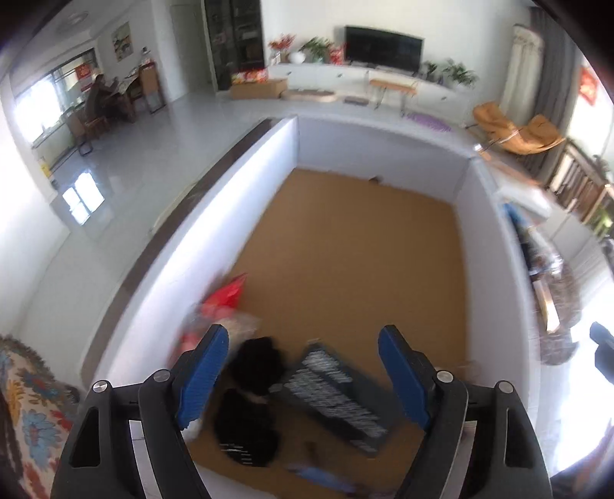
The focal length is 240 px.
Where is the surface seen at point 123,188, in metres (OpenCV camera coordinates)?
(-1.505, -0.660, 1.514)

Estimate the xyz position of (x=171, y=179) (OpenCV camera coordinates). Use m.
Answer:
(-0.963, -0.650, 1.488)

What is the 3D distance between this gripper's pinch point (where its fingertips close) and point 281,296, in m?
0.131

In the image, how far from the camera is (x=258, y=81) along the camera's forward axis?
7.014 ft

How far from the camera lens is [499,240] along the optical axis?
0.188 meters

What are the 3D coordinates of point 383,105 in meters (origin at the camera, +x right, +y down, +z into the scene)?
(0.921, -1.796, 2.074)

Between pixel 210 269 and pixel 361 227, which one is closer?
pixel 210 269

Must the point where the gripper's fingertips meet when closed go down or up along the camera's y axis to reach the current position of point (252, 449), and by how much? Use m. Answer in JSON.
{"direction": "down", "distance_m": 0.119}

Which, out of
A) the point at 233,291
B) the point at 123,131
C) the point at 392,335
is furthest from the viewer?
the point at 123,131

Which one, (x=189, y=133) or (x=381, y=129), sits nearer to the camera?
(x=381, y=129)

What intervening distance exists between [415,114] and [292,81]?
58.79 inches

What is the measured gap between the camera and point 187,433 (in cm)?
16.7

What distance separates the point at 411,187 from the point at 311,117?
0.662ft

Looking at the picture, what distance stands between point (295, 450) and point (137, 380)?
0.489ft

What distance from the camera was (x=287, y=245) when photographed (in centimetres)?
30.0

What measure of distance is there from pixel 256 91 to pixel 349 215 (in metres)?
2.758

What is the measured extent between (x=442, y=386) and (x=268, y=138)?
314mm

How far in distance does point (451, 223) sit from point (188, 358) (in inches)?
15.06

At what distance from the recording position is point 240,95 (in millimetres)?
2248

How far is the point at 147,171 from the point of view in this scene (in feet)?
5.283

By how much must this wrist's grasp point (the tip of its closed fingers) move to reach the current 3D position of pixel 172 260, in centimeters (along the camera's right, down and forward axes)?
(-10.5, -4.0, 4.3)

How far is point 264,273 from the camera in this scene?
27.7 centimetres

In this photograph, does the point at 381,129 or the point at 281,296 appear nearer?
the point at 281,296

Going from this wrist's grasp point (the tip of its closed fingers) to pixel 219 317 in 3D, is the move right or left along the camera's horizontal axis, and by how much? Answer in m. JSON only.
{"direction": "left", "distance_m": 0.077}

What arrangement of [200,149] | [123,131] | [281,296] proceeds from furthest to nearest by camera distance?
[123,131] > [200,149] > [281,296]

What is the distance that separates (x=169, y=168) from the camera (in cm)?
158.3

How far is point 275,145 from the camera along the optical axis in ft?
0.991
